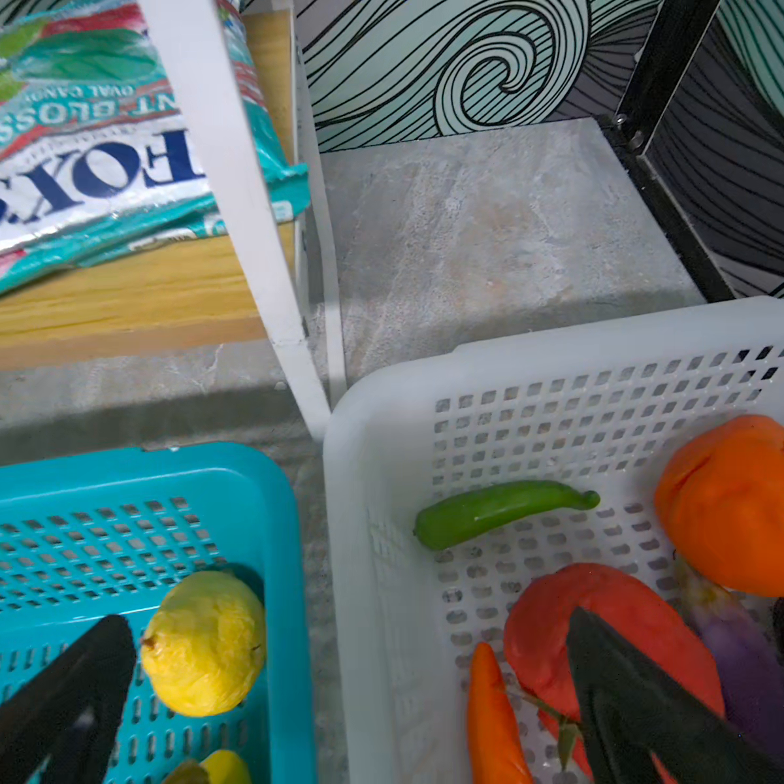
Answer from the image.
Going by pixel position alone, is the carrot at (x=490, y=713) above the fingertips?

no

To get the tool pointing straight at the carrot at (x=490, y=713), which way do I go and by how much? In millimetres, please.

right 63, then down 113

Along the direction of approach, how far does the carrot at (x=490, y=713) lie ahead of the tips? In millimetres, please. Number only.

46

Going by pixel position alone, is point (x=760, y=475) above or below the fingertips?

above

